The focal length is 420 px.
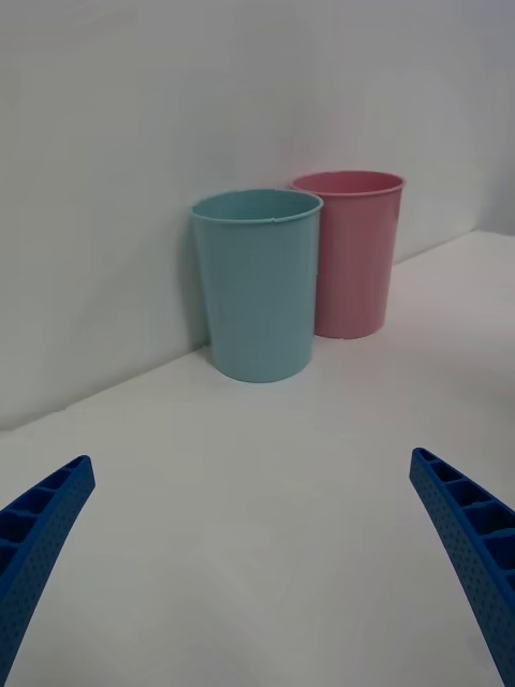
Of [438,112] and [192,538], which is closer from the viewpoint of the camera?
[192,538]

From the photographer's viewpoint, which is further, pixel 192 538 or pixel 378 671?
pixel 192 538

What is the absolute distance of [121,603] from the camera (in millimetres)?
342

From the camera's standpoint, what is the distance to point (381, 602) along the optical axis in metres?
0.328

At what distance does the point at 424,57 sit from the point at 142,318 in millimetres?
650

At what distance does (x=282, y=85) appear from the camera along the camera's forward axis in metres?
0.573

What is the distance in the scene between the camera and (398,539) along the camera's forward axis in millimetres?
373

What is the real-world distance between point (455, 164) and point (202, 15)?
2.119 feet

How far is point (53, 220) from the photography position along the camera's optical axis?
47.0 cm

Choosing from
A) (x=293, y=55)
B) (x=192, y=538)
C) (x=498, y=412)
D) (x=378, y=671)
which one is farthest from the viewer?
(x=293, y=55)

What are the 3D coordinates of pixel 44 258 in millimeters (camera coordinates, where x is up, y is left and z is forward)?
(100, 242, 480)

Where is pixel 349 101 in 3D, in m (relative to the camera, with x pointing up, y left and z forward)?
(0.382, -0.146, 0.654)

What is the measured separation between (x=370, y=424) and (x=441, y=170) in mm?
646

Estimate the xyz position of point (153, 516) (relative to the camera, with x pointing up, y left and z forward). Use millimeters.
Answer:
(-168, 100, 413)

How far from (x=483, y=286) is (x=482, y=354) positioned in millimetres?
251

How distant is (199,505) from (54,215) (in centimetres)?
35.2

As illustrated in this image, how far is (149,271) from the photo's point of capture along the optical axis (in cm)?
56.5

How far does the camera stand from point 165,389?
0.584 m

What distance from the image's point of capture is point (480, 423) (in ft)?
1.606

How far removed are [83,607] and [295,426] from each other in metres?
0.277

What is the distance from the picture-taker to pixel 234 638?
31.5 centimetres

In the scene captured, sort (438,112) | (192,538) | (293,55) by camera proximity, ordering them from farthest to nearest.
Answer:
(438,112) > (293,55) > (192,538)

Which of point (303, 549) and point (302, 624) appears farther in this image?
point (303, 549)
